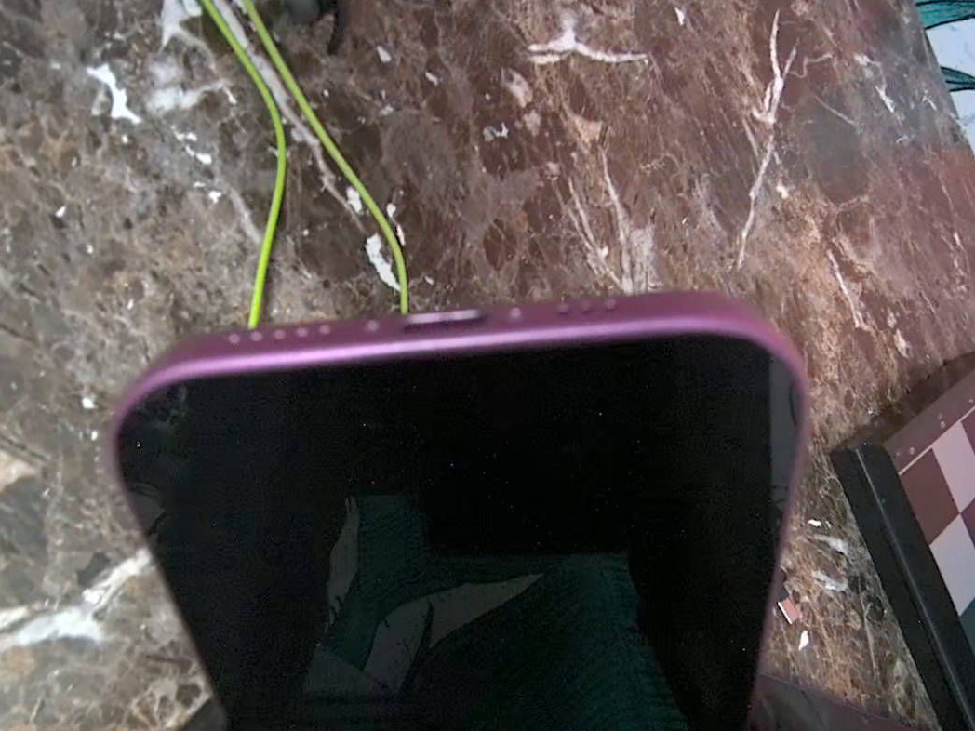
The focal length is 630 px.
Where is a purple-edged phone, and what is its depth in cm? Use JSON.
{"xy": [564, 443], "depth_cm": 6.2}
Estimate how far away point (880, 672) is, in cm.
29.1
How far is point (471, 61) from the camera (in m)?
0.26
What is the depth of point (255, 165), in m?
0.21
